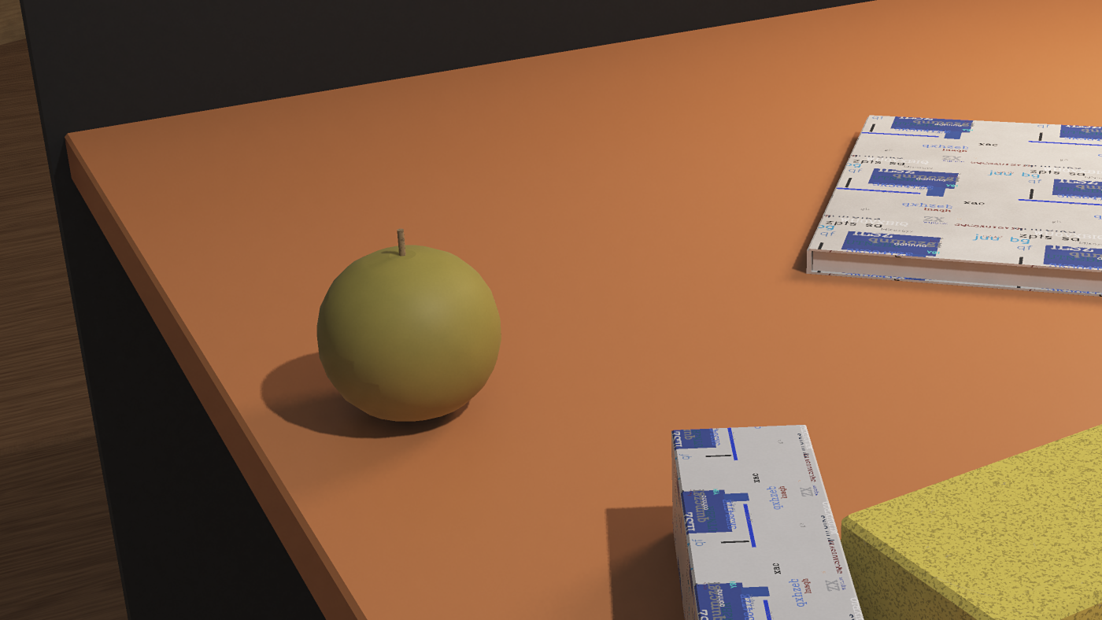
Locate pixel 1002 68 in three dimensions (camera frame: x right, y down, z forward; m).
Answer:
(0.279, -0.150, 1.047)

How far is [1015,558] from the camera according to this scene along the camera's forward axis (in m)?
0.481

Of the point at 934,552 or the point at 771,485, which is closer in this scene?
the point at 934,552

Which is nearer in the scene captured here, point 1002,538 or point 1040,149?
point 1002,538

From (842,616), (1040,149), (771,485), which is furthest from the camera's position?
(1040,149)

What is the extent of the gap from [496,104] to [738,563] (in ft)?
1.918

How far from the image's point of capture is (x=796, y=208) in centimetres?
84.3

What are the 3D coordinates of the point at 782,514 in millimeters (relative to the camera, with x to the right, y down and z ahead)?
(69, 61, 506)

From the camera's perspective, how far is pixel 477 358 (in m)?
0.631

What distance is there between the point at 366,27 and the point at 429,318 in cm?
48.6

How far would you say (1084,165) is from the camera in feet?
2.776

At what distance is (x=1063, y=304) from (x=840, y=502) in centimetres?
19.7

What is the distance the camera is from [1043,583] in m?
0.469

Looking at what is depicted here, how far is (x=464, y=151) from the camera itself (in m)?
0.947

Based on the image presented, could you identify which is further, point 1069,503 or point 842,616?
point 1069,503

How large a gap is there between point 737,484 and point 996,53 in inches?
25.01

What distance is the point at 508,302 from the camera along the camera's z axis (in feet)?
2.474

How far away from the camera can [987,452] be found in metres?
0.612

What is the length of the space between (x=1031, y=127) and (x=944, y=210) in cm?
13.5

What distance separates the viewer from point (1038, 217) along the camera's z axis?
78.5 centimetres

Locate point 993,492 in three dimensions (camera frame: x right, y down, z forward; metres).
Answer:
(0.134, 0.056, 0.514)

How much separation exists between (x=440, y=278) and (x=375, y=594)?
132mm

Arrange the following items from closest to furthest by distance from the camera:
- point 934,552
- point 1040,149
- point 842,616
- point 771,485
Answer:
point 842,616 < point 934,552 < point 771,485 < point 1040,149
